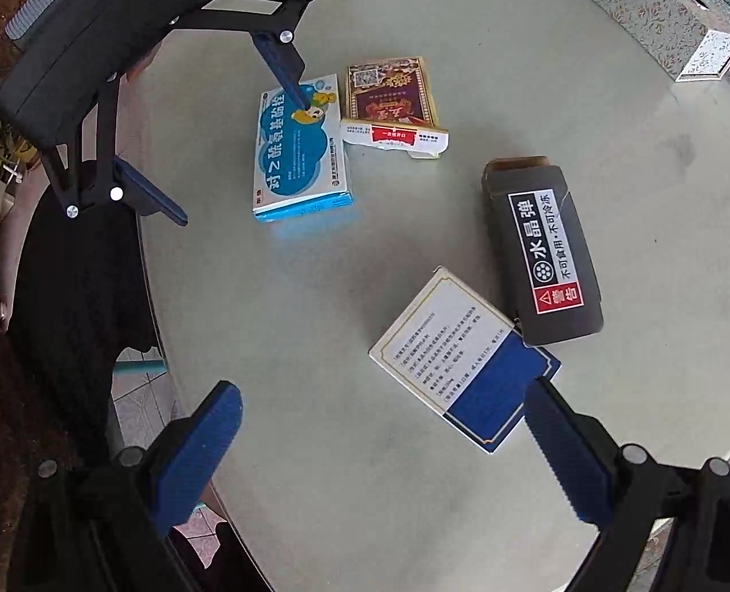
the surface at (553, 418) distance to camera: 8.6 centimetres
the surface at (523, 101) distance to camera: 21.7 centimetres
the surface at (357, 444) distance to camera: 19.1 centimetres
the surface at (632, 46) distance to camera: 21.3 centimetres
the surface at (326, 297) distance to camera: 21.1 centimetres
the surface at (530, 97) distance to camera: 21.7 centimetres
